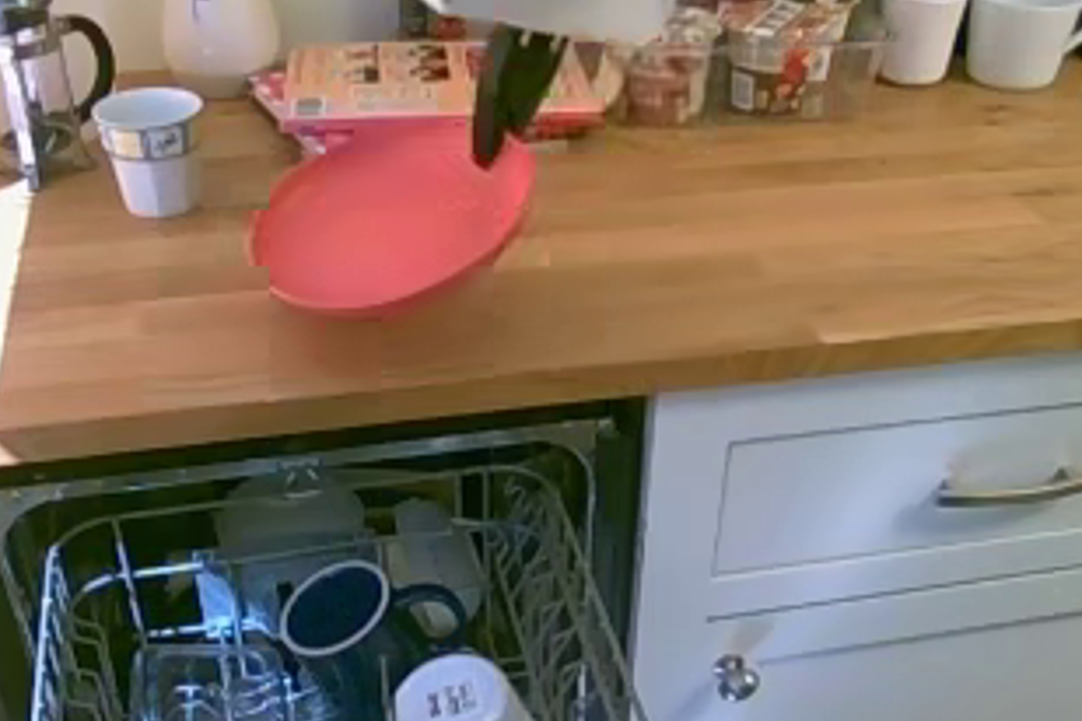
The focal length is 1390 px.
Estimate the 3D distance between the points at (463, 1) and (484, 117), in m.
0.107
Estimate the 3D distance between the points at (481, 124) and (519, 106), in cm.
2.9
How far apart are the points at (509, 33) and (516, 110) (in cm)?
5.4
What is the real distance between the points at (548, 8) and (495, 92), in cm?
6.7
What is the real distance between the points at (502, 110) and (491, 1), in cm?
8.5
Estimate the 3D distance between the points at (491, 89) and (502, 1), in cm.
7.6
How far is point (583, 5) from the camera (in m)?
0.904
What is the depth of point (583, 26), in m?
0.915
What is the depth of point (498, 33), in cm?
90.8
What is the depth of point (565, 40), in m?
0.924
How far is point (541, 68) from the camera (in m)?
0.927
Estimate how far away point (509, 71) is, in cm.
91.3
